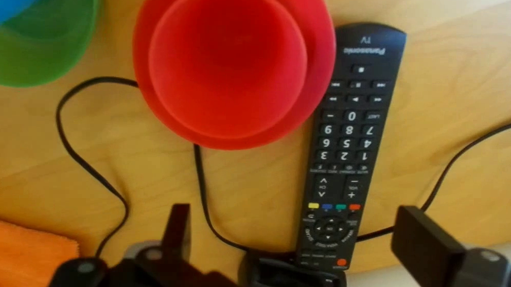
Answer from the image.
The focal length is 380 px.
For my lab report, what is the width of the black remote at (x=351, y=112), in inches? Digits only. 2.1
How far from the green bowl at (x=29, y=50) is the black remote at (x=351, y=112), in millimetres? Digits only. 232
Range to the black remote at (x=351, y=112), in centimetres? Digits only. 26.8
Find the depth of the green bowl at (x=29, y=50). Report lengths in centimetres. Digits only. 26.6
